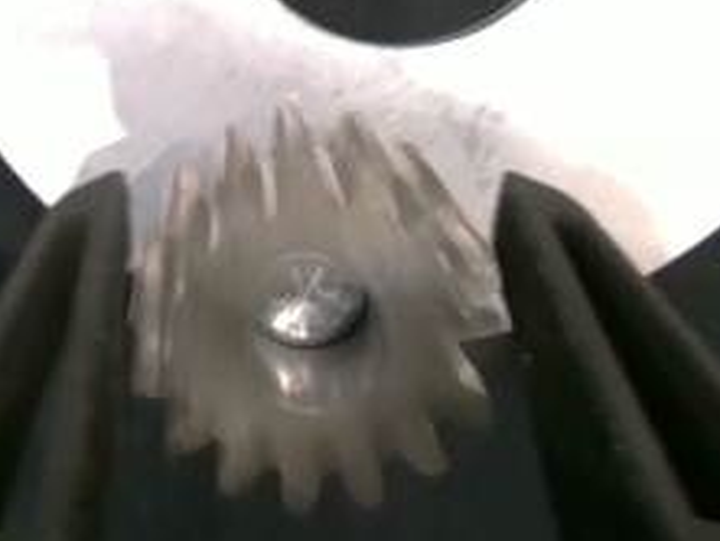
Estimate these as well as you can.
distance the carrier pin at [311, 304] and the spot at [604, 219]
Reply in plain English.
Close to 5.5 centimetres.
distance the spot at [434, 34] and the spot at [568, 11]
Reply in plain English.
Close to 1.8 centimetres.
distance the spot at [304, 180] and the spot at [298, 386]
Reply in plain English.
Close to 2.3 centimetres.
distance the spot at [689, 262] and the spot at [298, 350]
Reply in plain English.
Close to 7.4 centimetres.
I need to know which is nearer the camera, the spot at [298, 386] or the spot at [568, 11]. Reply in plain English.
Closer: the spot at [298, 386]
